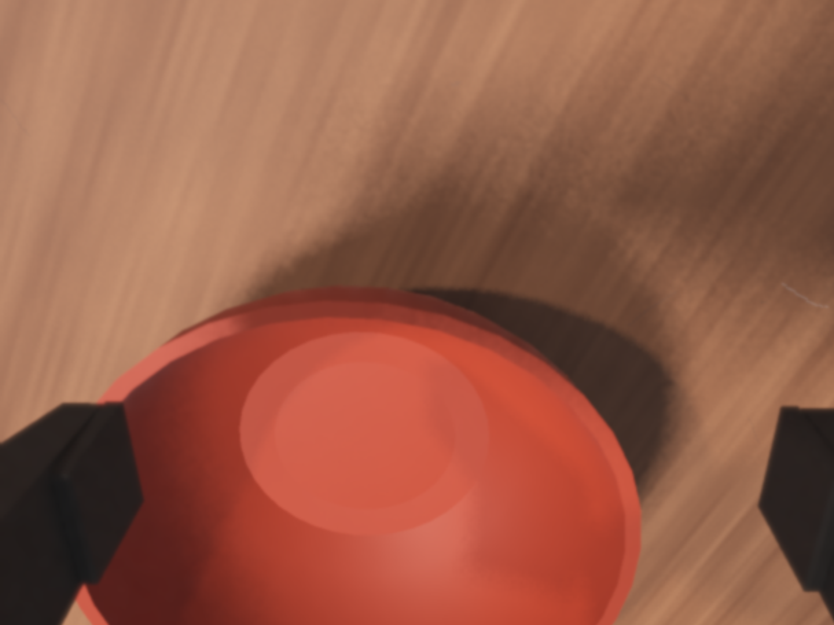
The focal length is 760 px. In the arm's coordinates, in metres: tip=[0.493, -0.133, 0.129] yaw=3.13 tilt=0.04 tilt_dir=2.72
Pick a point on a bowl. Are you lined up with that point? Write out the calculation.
Bowl: pixel (364, 481)
Where the gripper would land: (442, 321)
Gap right in the picture ≈ -0.018 m
Gap up in the picture ≈ -0.061 m
Picture right, in the arm's axes = (cos(yaw), sin(yaw)) = (cos(3.13), sin(3.13)) = (-1.000, 0.012)
Picture up, in the arm's axes = (-sin(yaw), cos(yaw)) = (-0.012, -1.000)
Move = gap right · picture right + gap up · picture up = -0.018 · (-1.000, 0.012) + (-0.061) · (-0.012, -1.000) = (0.019, 0.061) m
Goal = tip + move = (0.493, -0.133) + (0.019, 0.061) = (0.512, -0.072) m
Distance to move = √(0.019² + 0.061²) = 0.064 m
Lined up (within 0.02 m)? 0.064 ≥ 0.02, so no
